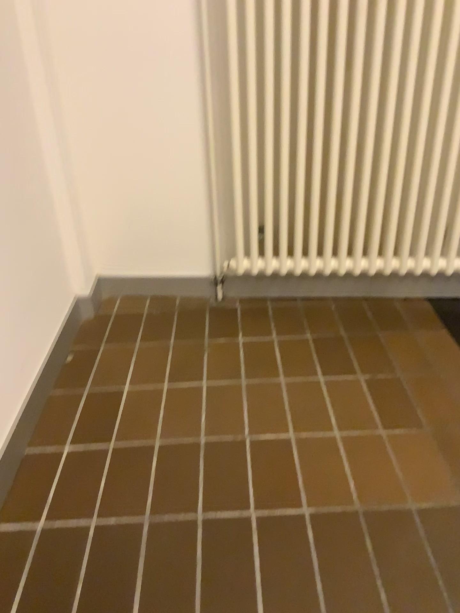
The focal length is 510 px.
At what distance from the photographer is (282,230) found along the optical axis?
1.60 m

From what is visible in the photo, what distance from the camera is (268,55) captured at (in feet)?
4.49

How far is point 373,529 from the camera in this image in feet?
3.14

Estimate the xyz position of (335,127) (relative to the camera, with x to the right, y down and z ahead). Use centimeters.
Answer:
(29, -50, 144)

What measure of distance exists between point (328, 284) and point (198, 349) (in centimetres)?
52

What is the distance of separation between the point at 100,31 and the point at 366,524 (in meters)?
1.41

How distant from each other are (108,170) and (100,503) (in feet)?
3.38

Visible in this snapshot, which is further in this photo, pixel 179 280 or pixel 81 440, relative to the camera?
pixel 179 280

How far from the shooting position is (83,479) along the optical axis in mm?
1093

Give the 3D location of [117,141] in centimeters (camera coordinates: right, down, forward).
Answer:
(-35, -50, 158)

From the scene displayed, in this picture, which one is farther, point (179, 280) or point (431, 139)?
point (179, 280)

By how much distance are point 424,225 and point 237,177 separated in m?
0.58

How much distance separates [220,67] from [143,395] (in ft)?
3.07

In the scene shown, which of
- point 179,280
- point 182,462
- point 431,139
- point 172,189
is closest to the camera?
point 182,462

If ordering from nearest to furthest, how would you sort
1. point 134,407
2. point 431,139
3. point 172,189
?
point 134,407 → point 431,139 → point 172,189

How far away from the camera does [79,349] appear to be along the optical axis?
151cm

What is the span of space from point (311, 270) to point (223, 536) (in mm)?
910

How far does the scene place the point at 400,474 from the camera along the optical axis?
3.47ft

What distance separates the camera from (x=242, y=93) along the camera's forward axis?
1.42 m

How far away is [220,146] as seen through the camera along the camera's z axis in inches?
61.1

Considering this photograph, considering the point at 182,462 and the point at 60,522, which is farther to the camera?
the point at 182,462

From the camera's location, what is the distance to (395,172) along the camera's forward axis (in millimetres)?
1489

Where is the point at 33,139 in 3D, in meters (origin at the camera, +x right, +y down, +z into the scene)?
(-0.51, -0.43, 1.32)
